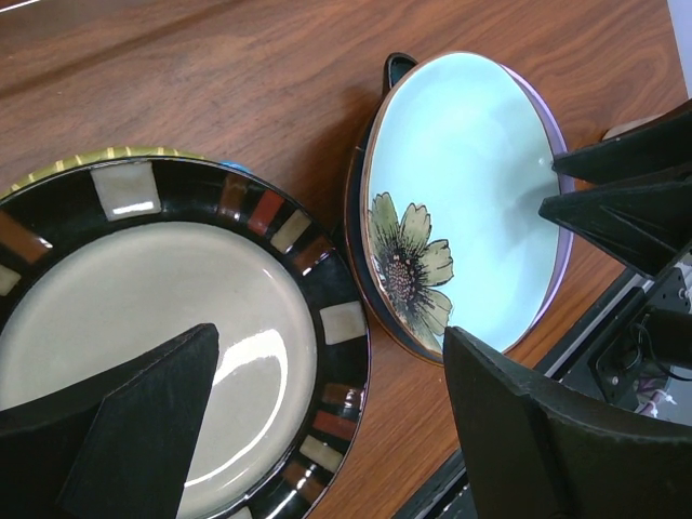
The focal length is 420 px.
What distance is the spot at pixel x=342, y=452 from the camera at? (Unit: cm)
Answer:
Its depth is about 25.6 cm.
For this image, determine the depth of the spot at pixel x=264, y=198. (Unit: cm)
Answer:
The camera is 23.6 cm from the spot at pixel x=264, y=198.
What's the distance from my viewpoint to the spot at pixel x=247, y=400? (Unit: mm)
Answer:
It's roughly 244 mm from the lens.
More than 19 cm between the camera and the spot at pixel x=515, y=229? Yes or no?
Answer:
Yes
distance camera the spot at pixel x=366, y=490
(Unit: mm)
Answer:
Roughly 343 mm.
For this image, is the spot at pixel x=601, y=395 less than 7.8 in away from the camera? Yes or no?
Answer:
No
